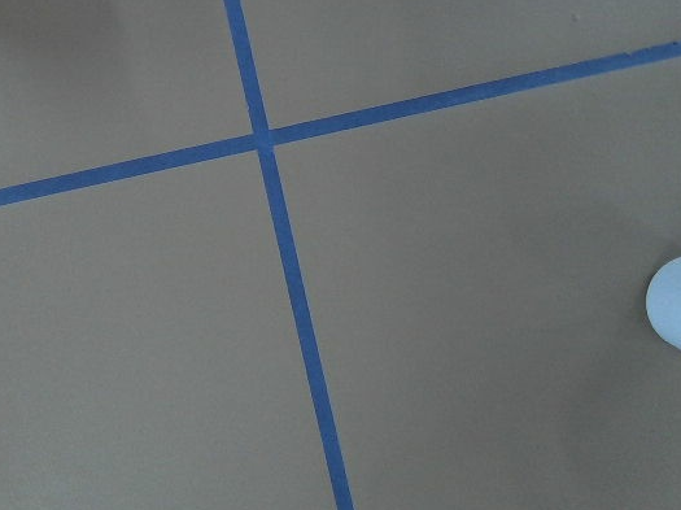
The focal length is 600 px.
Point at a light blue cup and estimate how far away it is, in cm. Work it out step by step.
Pixel: (675, 304)
Edges: (669, 261), (669, 343)
Apparent size = 343 - 261 = 82 px
Actual size ~ 5.0 cm
Depth = focal length * actual size / apparent size = 600 * 5.0 / 82 = 36.6 cm
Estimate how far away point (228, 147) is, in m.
0.368
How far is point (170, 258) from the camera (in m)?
0.367
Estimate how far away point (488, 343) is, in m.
0.373
